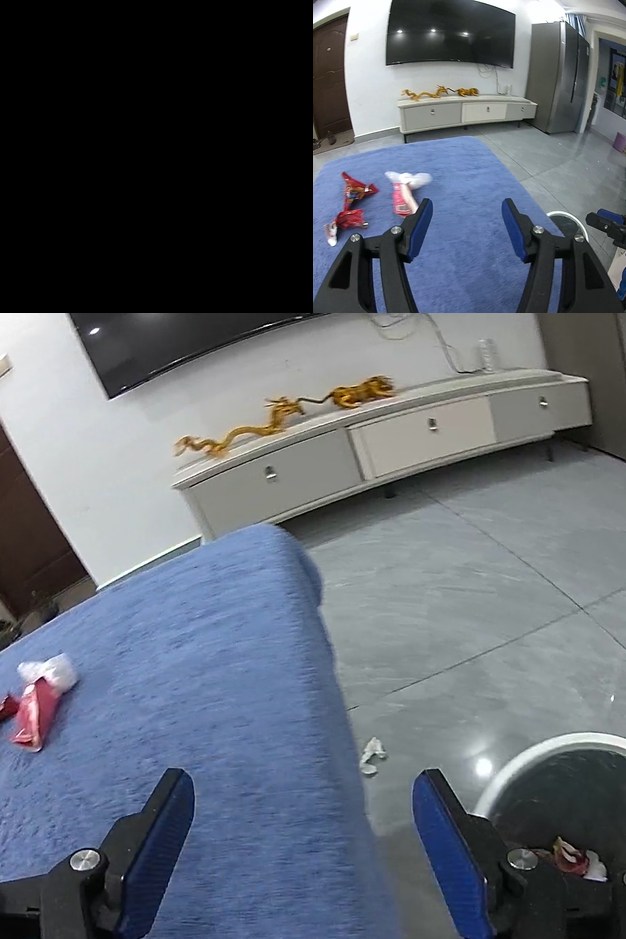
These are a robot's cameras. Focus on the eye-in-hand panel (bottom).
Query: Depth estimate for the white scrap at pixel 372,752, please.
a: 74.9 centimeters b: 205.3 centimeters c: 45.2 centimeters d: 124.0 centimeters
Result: a
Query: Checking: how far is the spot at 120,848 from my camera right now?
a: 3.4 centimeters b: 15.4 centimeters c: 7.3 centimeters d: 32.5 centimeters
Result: c
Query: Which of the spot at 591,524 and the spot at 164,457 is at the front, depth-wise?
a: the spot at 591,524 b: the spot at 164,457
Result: a
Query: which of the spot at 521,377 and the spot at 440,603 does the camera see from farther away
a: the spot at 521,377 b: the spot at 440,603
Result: a
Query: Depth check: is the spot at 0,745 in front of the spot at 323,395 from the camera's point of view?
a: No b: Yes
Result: b
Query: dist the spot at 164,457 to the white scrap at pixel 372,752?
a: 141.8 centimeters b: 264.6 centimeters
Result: a
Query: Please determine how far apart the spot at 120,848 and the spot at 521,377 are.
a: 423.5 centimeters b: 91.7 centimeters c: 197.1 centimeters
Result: c
